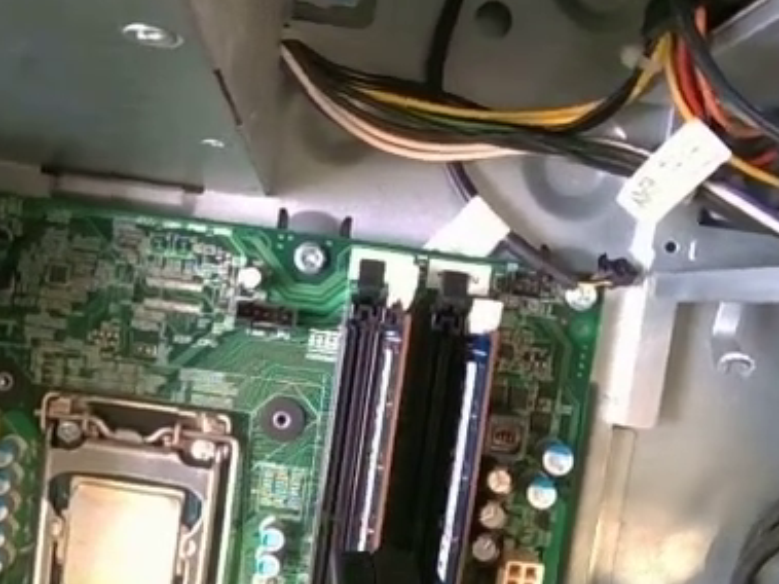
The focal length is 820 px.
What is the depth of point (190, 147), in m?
0.156
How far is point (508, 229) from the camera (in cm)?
21.3
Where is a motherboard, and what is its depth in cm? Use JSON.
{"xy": [31, 436], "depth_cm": 21.7}
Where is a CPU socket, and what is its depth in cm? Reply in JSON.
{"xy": [132, 550], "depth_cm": 21.6}
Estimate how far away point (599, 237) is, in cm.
22.3
